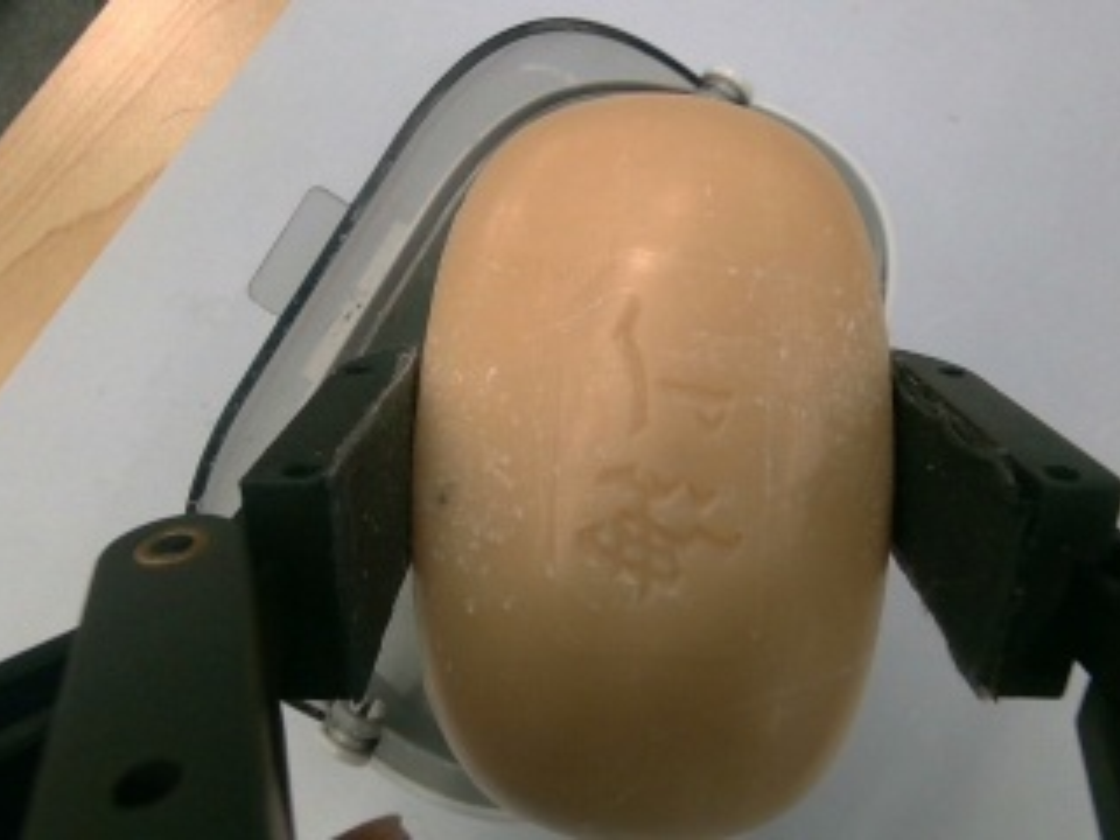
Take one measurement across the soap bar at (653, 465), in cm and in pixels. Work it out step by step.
Physical size ~ 5.8 cm
Endpoints: (414, 465), (890, 465)
Apparent size = 890 - 414 = 476 px
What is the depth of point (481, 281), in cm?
9.1
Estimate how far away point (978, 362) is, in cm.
17.2
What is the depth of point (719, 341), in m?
0.083
